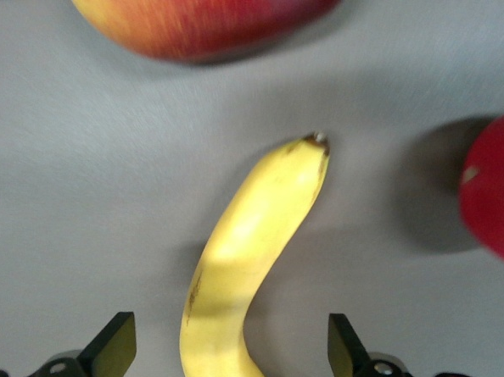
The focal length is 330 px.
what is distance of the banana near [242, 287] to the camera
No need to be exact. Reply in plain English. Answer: Approximately 169 mm.
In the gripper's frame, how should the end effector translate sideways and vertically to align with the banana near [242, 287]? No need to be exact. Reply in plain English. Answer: Go 5 mm to the right and 20 mm up.
